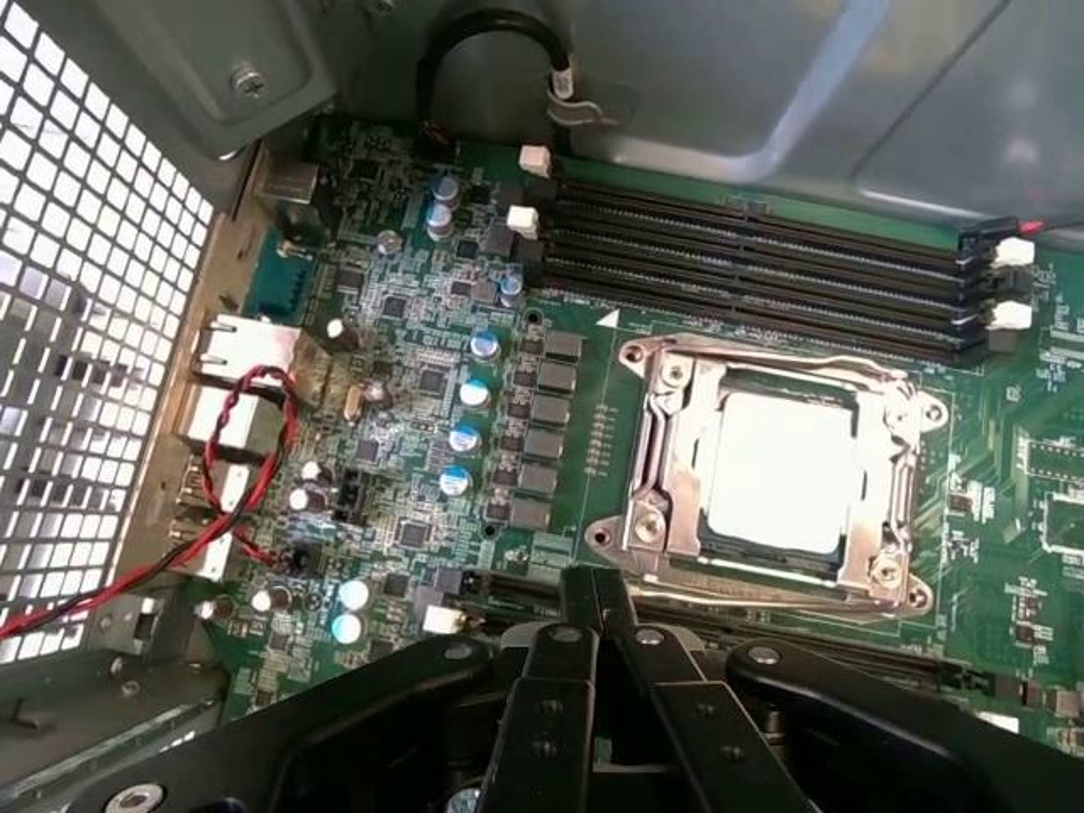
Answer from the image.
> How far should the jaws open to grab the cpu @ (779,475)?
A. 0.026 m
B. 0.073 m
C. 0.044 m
C
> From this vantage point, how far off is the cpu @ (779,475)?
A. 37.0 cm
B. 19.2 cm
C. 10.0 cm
B
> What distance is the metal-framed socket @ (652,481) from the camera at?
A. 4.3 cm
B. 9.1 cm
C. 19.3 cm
C
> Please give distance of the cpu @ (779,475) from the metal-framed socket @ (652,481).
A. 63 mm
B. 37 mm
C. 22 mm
B
